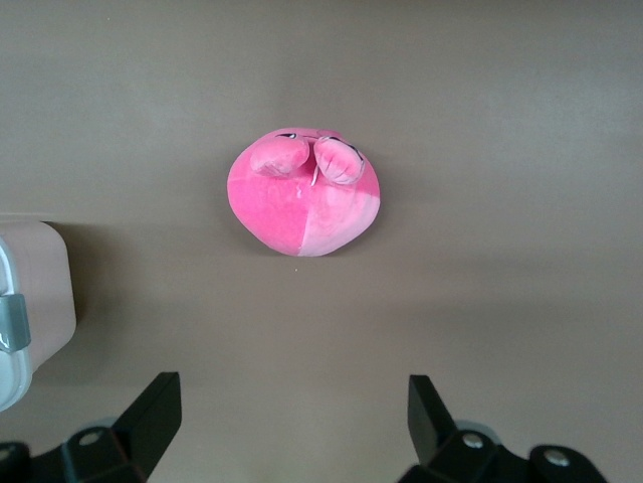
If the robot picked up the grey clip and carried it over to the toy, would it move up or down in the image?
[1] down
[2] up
2
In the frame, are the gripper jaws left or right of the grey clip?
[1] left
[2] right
2
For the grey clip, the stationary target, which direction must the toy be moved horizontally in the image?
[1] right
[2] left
2
